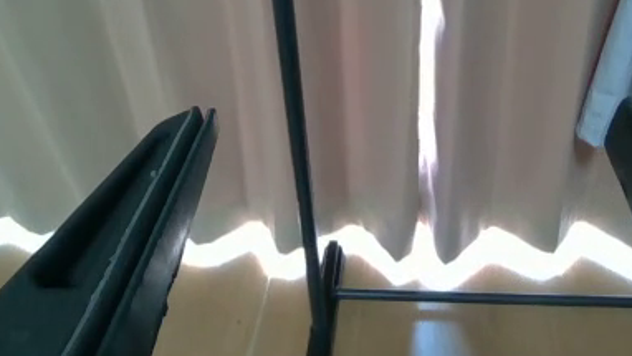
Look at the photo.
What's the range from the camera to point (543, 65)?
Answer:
30.1 inches
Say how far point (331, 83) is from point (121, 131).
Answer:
15.0 inches
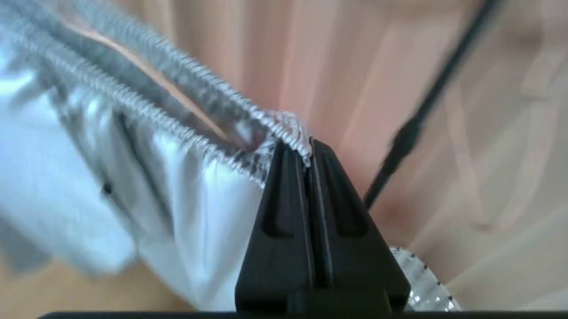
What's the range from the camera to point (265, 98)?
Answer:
30.5 inches
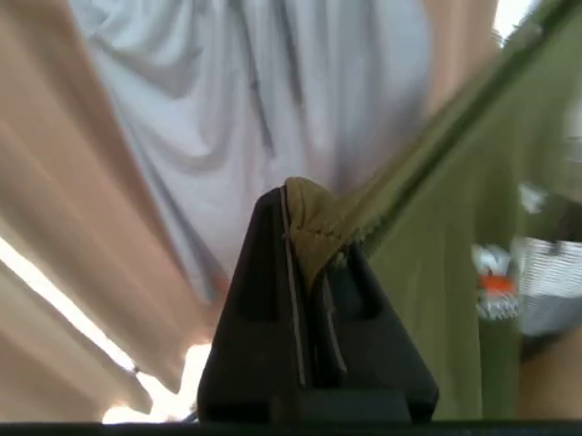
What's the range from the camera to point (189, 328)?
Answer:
40.2 inches
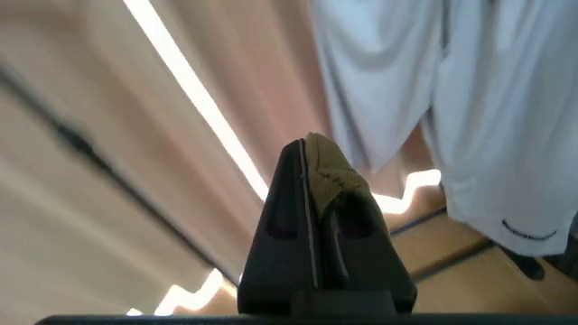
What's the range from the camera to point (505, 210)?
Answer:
24.9 inches
